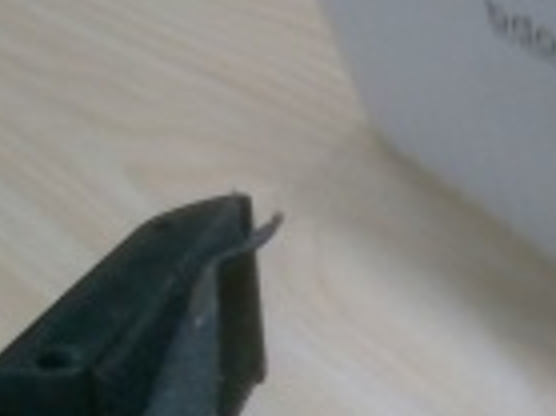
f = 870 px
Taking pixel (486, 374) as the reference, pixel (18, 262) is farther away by 95 mm.
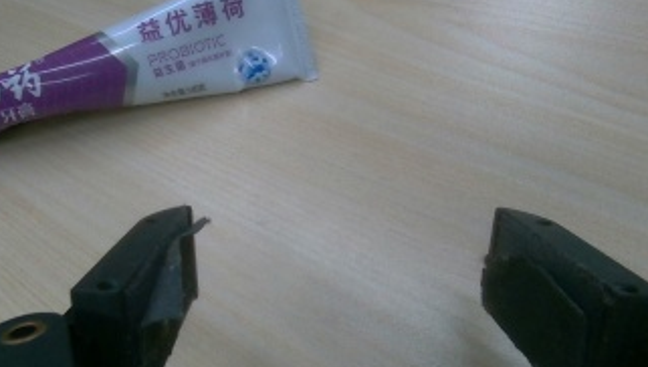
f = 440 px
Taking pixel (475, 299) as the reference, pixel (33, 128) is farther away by 57 mm.
